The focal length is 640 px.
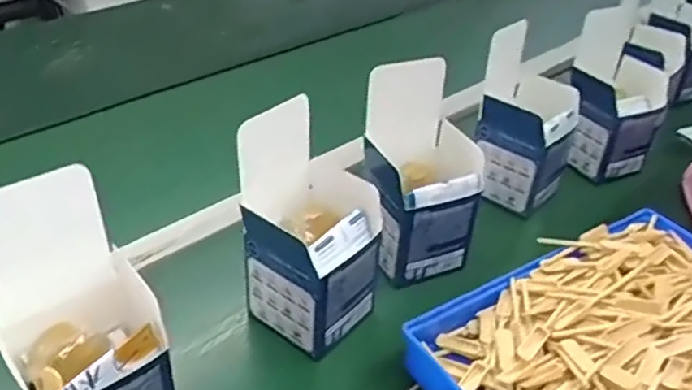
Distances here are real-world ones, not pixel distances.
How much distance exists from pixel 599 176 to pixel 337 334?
41.2 centimetres

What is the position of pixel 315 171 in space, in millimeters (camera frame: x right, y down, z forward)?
(-27, -21, 567)

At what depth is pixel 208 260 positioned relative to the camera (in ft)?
1.913

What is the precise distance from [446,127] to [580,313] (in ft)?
0.687

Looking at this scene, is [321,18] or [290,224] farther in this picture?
[321,18]

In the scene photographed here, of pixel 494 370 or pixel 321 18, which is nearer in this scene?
pixel 494 370

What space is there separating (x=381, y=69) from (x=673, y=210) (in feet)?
1.589

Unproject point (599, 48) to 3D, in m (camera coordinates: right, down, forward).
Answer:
(0.368, -0.213, 0.928)

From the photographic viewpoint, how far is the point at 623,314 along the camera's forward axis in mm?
506

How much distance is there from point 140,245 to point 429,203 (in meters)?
0.272

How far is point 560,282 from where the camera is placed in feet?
1.780

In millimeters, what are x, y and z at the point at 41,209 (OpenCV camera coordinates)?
(-194, 9, 407)

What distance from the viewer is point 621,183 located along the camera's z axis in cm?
81.2

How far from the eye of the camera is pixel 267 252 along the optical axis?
49.6 cm

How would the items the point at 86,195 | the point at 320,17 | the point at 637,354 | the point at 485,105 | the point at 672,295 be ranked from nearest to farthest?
1. the point at 86,195
2. the point at 637,354
3. the point at 672,295
4. the point at 485,105
5. the point at 320,17

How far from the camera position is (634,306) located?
0.514 m

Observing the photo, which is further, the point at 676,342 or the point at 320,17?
the point at 320,17

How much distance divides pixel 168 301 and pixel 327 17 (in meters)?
1.362

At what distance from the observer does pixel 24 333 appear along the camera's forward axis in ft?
1.361

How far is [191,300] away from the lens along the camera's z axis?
57.7cm

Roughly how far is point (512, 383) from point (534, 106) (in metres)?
0.379

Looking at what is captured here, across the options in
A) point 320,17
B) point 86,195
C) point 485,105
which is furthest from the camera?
point 320,17

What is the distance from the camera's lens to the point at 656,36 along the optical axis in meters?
0.849
